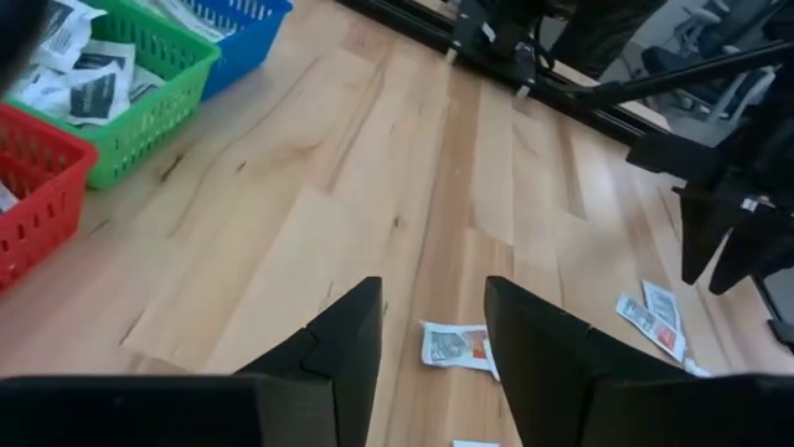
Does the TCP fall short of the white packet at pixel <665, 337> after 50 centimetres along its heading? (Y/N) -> N
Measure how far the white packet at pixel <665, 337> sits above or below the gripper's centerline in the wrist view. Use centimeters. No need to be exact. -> Down: 15 centimetres
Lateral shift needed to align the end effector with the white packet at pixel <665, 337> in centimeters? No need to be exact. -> Right: 22 centimetres
